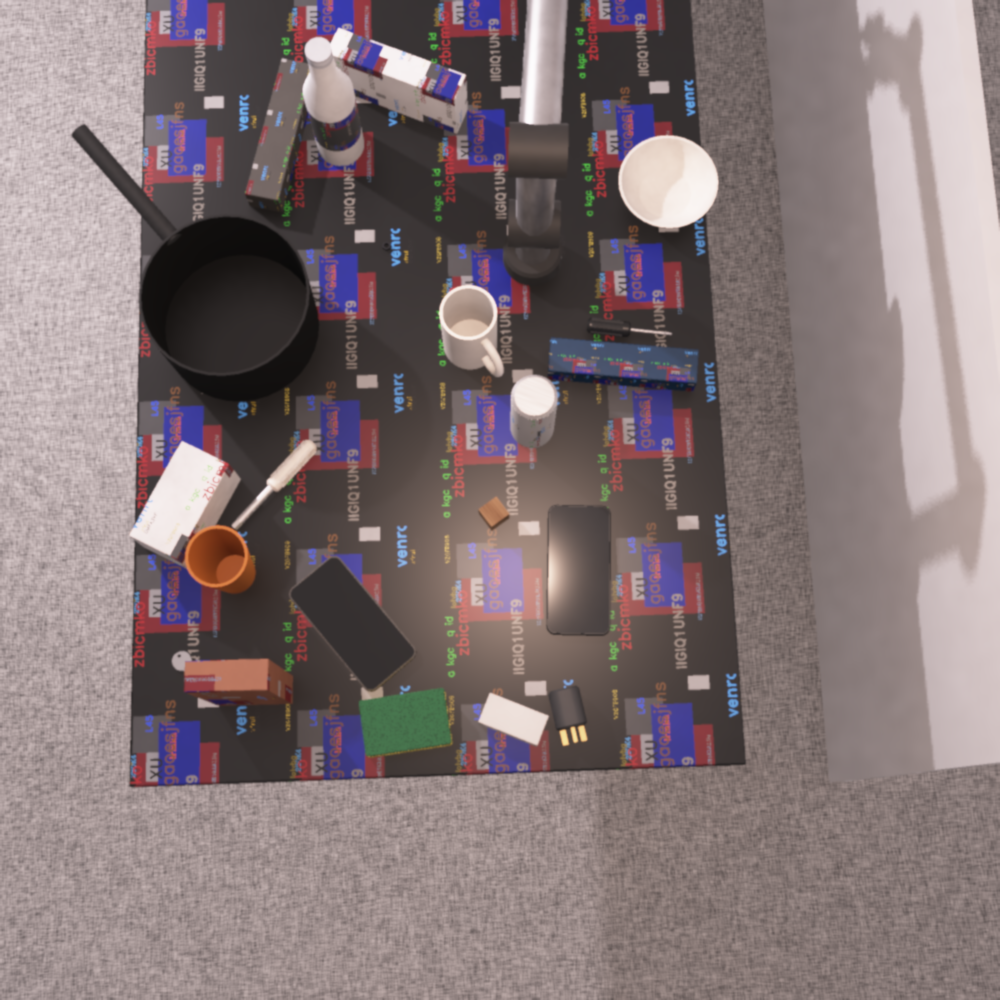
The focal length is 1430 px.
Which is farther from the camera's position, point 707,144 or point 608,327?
point 707,144

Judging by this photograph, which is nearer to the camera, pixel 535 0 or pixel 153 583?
pixel 535 0

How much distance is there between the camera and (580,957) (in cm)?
236.3

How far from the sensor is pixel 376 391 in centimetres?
176.2

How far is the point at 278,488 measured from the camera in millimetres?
1721

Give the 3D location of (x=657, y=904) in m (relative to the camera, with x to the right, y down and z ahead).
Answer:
(0.263, 0.675, 2.382)

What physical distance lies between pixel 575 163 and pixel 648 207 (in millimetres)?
111

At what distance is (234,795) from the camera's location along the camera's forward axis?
2.422m

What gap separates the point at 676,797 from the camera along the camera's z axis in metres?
2.420

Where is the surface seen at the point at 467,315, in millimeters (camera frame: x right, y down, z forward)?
(-40, -228, 1763)

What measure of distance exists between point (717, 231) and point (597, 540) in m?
1.119

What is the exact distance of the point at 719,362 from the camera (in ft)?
8.496

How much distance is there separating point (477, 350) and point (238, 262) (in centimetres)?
33.8

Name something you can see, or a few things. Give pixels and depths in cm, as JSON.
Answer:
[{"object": "box", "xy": [402, 81], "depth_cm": 175.7}, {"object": "screwdriver", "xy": [280, 477], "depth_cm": 171.9}]

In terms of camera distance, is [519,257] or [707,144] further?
[707,144]

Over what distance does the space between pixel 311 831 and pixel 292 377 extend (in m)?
0.968

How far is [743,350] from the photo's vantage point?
8.512 ft

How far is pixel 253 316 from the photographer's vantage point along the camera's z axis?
5.838 ft
